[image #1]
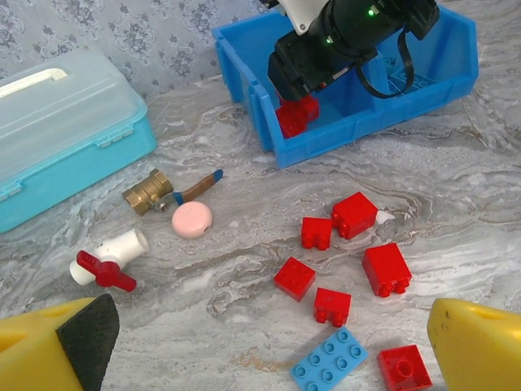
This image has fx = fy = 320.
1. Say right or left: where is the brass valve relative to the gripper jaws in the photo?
left
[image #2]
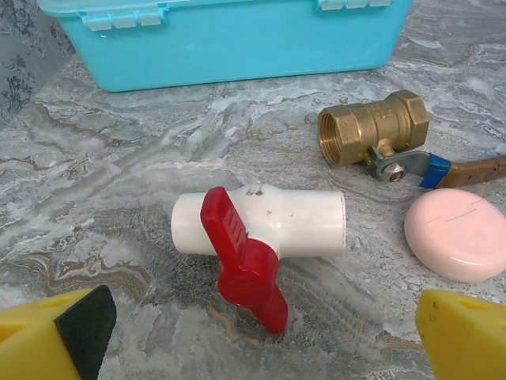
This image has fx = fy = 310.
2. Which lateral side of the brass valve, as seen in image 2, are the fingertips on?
left
